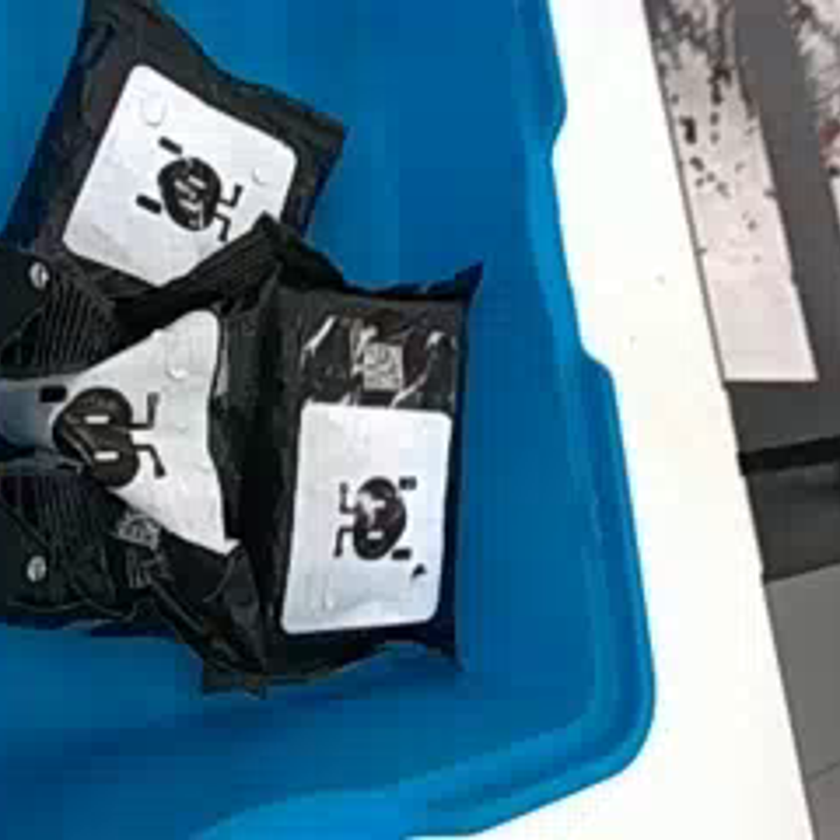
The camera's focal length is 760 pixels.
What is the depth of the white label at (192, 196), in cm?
21.3
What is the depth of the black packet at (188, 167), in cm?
21.4
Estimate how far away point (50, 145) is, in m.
0.210
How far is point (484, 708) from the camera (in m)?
0.228
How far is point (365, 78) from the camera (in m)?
0.299
